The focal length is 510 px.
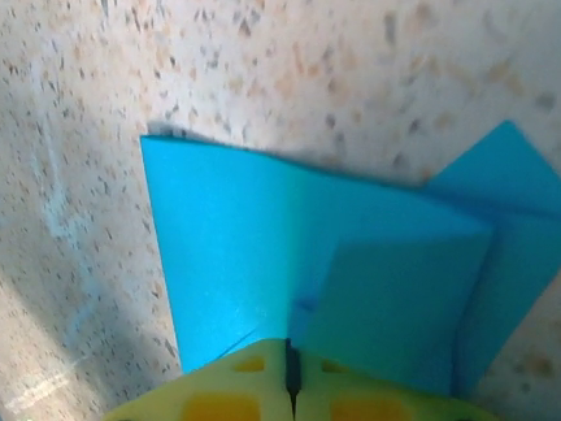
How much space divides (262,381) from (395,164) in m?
0.036

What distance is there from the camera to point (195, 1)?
3.19 inches

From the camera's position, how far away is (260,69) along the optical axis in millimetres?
76

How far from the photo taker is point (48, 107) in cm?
13.6

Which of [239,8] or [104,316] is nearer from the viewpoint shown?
[239,8]

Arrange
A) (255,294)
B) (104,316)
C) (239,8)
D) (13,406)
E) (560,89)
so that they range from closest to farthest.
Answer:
(560,89), (239,8), (255,294), (104,316), (13,406)

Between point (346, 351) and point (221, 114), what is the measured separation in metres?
0.044

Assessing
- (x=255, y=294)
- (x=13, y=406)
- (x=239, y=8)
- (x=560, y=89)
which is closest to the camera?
(x=560, y=89)

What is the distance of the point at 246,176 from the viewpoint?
3.40 inches

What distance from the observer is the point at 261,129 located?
8.1cm

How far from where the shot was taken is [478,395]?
7.1 cm

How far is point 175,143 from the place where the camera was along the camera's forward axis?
0.097 metres

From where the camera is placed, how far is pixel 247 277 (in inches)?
3.82

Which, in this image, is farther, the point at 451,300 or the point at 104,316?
the point at 104,316

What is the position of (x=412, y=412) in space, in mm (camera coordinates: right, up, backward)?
(17, -26, -67)

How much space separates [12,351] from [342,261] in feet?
0.900

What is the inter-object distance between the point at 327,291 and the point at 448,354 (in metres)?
0.020

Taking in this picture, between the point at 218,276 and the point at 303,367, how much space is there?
3.2cm

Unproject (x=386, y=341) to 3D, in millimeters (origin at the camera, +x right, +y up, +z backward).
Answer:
(16, -19, -76)

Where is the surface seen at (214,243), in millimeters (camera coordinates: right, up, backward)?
(-13, -6, -101)

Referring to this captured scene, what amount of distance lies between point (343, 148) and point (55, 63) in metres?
0.088

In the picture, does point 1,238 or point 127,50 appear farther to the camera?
point 1,238

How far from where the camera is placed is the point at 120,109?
0.362ft
